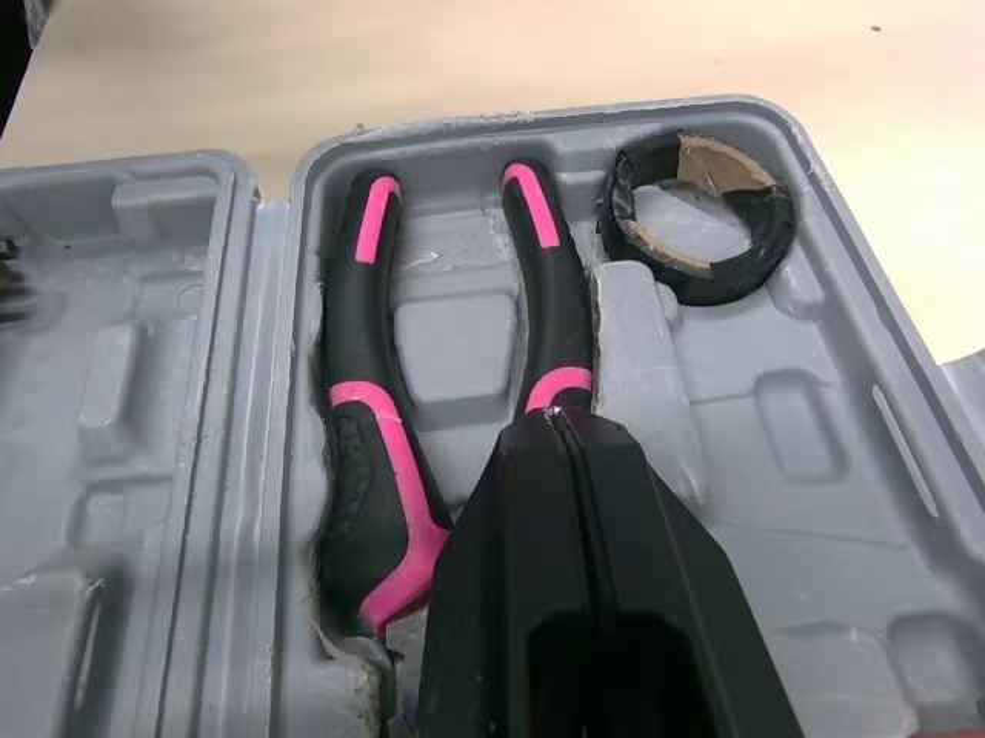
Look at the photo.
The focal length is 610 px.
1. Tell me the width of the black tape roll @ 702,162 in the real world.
44 mm
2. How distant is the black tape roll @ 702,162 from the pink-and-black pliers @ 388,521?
112 mm
